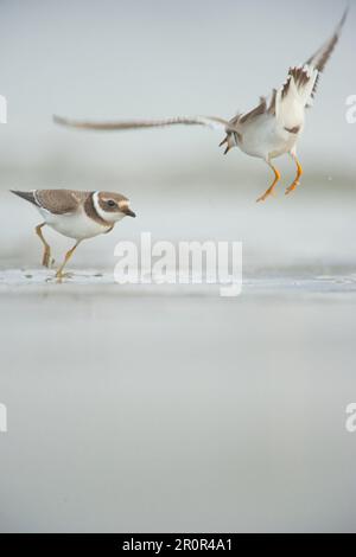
Please report the distance between the lens and the bird with spread wing at <255, 123>. 1.43 metres
Point <135, 409> and point <133, 83>: which of them is farther from the lens? point <133, 83>
Give me the depth of point <293, 292>. 1.41 metres
Please give distance of point <133, 83> from the bird with spread wing at <255, 123>. 0.17 metres
From this vantage point, how far off is point <118, 365>? 1.32 metres
Checking: how far is point <293, 292> from point <135, 409>? 0.25 metres
